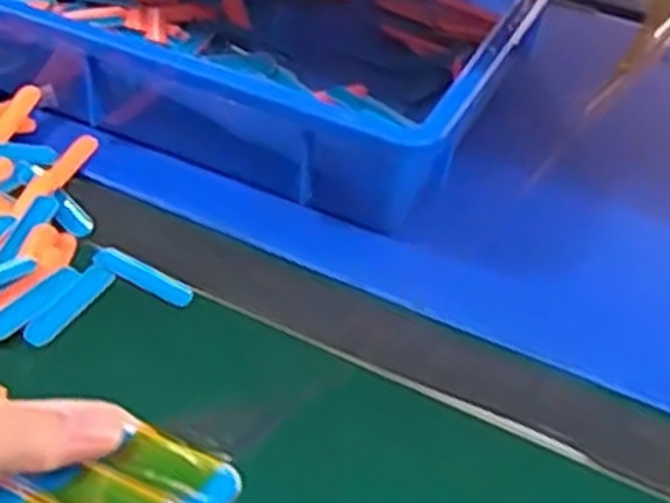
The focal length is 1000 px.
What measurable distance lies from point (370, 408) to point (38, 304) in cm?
17.7

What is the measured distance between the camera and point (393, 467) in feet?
1.509

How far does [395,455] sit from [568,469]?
75 millimetres

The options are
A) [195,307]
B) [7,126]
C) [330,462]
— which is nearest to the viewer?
[330,462]

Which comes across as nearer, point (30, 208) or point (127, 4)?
point (30, 208)

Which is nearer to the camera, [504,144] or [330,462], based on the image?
[330,462]

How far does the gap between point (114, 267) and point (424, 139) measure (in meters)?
0.179

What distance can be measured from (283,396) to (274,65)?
0.954 feet

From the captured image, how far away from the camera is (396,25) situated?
2.382ft

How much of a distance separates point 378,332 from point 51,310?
168mm

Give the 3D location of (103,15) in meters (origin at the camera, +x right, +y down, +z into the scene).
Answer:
(-0.162, -0.166, 0.685)

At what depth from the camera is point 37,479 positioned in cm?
22.8

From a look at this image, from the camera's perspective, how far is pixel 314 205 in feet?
1.898

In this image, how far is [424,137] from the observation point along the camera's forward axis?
1.756 feet

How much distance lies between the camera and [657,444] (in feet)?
1.563

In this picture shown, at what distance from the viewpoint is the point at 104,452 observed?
23.3 centimetres

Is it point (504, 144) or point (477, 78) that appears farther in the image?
point (504, 144)

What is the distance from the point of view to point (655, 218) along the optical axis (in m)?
0.613

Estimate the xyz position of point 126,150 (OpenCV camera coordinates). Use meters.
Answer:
(-0.131, -0.063, 0.621)

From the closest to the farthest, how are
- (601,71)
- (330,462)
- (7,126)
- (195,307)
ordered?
(330,462)
(195,307)
(7,126)
(601,71)

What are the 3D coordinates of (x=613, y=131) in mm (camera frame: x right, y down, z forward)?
(179, -78, 664)

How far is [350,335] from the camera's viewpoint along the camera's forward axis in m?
0.526

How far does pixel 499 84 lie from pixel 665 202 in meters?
0.138
